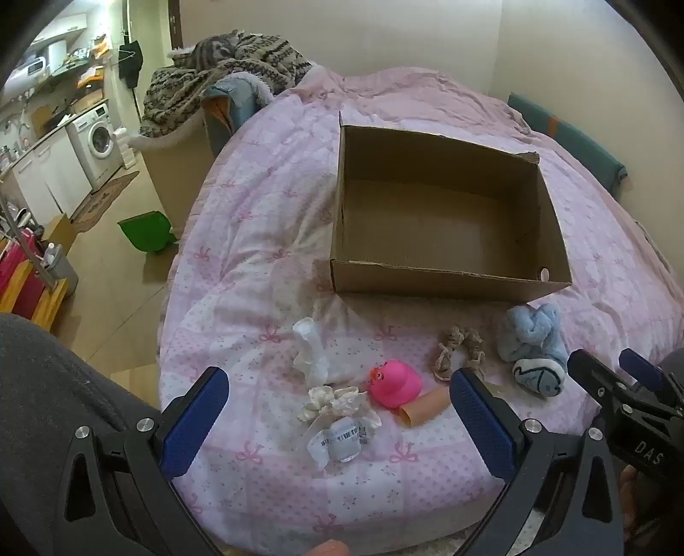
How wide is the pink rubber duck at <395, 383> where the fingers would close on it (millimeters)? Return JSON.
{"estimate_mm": 45}

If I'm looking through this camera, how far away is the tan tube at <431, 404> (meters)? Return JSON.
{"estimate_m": 0.215}

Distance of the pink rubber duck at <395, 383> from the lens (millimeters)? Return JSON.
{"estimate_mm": 211}

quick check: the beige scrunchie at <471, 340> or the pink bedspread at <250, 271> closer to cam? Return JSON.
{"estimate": "beige scrunchie"}

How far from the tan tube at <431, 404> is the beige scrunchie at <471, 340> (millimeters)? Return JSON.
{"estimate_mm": 88}

